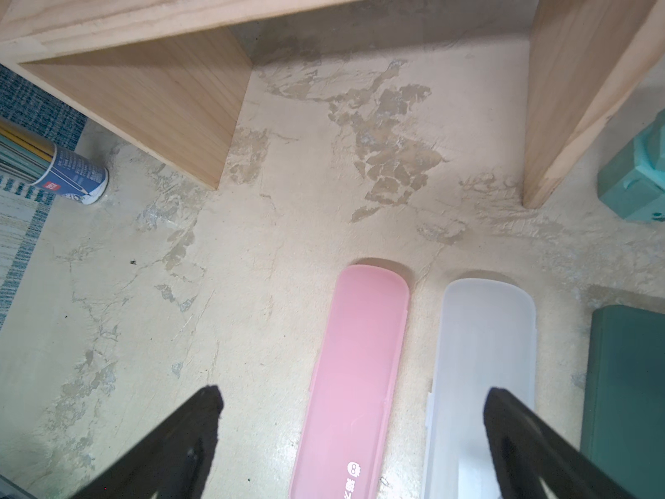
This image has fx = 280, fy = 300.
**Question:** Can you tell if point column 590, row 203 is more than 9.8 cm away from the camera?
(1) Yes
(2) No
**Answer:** 1

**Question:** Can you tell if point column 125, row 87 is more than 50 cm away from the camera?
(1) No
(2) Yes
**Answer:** 1

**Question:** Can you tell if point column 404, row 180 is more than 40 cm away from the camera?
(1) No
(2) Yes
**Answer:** 1

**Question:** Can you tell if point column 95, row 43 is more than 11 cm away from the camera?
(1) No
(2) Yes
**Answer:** 2

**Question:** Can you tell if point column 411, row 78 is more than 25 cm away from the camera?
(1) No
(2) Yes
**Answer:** 2

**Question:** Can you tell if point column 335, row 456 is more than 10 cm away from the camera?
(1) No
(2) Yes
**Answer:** 2

